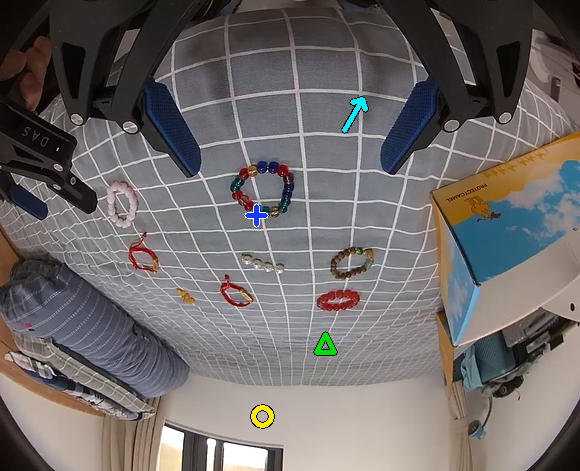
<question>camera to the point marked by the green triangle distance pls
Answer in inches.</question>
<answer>That's 23.3 inches.</answer>
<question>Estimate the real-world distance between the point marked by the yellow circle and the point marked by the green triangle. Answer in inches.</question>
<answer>29.6 inches</answer>
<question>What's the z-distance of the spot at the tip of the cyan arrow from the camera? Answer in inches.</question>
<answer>Maybe 5.6 inches.</answer>
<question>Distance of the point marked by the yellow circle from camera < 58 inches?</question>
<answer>yep</answer>
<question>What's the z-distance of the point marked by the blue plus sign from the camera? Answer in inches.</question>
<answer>It's 9.1 inches away.</answer>
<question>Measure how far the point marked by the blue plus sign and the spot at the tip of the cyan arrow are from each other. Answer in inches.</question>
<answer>6.0 inches or so.</answer>
